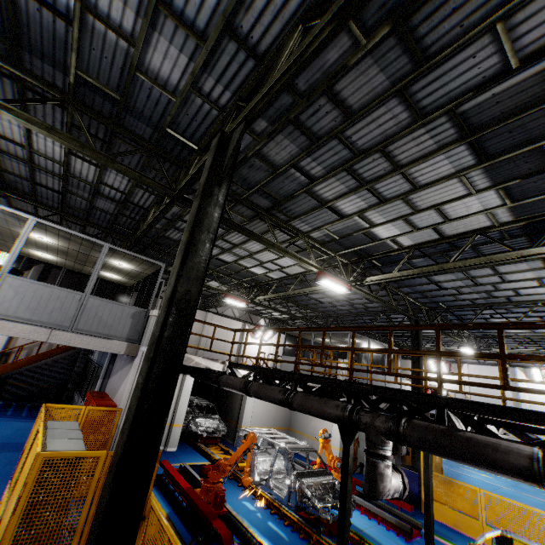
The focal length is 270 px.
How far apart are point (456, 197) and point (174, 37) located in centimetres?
733

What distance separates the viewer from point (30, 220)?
8.10 metres

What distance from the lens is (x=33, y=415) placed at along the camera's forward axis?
46.2 ft

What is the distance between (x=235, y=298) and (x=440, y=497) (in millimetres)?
12776

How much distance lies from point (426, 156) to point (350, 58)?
2.85 metres

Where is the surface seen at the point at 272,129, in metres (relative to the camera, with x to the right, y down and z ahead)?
(0.01, -3.20, 6.12)

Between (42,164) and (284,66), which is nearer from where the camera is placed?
(284,66)

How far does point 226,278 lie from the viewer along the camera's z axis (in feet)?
55.1

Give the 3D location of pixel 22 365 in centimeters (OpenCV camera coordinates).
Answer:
(-1301, 485, 1418)

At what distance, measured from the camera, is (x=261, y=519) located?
803 cm

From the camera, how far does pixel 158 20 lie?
179 inches

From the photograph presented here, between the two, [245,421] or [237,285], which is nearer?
[245,421]

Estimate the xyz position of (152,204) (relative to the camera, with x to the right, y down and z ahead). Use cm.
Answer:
(-451, -255, 1027)

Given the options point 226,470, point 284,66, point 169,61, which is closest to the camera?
point 284,66

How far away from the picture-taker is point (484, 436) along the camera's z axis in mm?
4129

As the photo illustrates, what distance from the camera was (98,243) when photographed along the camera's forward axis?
9.22 meters

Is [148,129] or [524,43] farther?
[148,129]

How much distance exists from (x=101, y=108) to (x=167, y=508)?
1072cm

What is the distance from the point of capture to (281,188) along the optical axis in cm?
812

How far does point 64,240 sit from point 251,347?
1901 cm

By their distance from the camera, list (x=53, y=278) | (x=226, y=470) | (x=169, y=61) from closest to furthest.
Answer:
1. (x=169, y=61)
2. (x=226, y=470)
3. (x=53, y=278)

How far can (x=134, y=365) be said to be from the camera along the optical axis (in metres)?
9.07

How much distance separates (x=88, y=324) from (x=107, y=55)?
23.5ft
